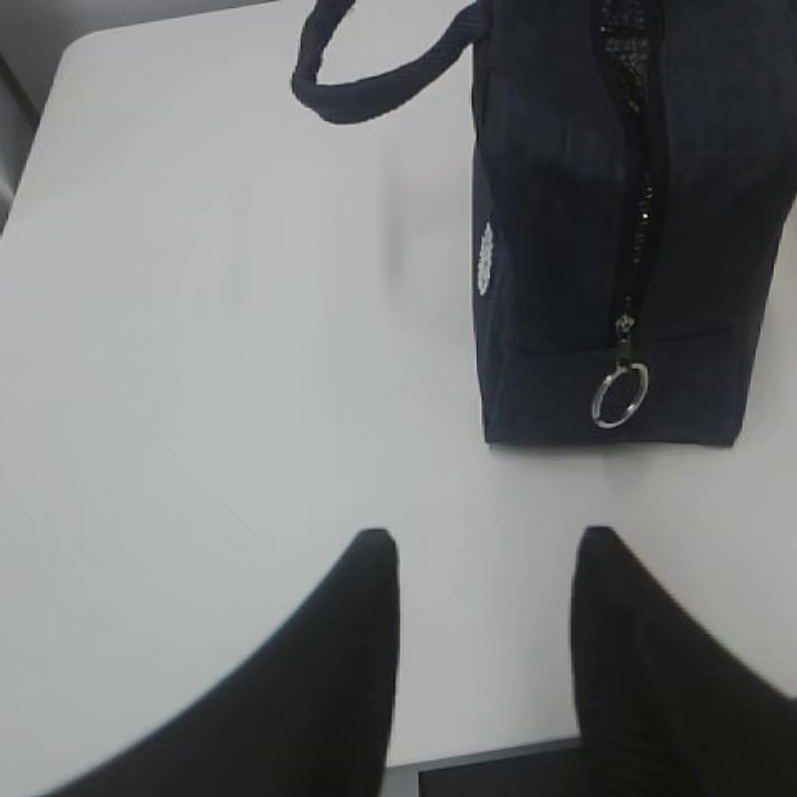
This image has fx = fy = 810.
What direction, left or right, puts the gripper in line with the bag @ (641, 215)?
Right
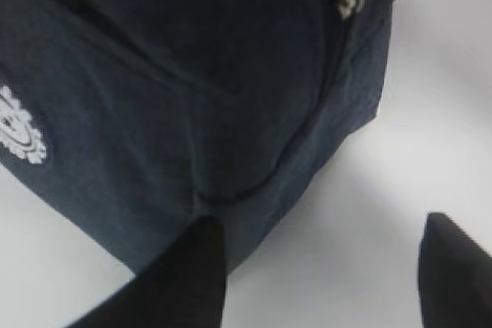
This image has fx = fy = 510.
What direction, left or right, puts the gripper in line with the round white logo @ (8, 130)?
Left
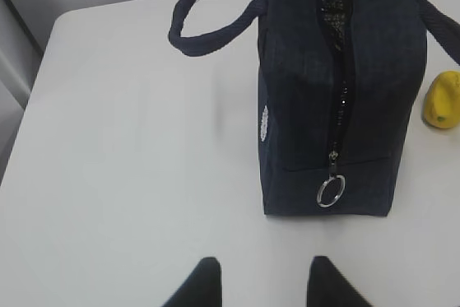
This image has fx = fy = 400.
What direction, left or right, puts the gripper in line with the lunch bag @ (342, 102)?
Right
